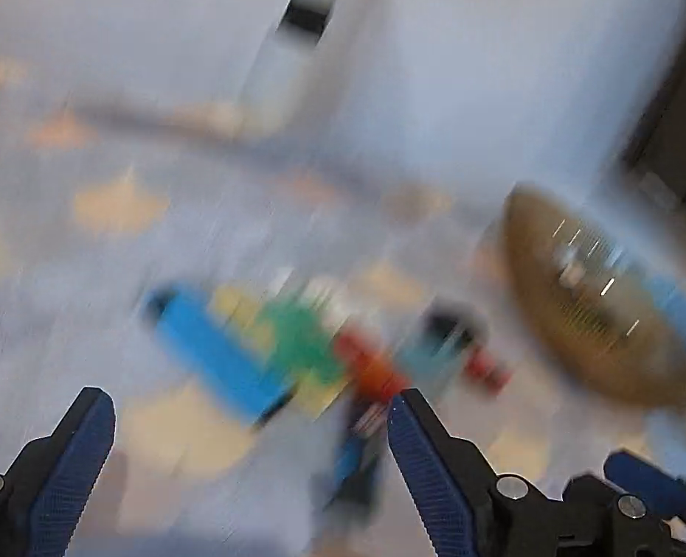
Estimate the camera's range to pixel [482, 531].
0.070 m

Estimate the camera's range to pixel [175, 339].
0.189 m

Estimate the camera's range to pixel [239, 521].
0.154 m

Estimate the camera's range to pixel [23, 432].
0.132 m

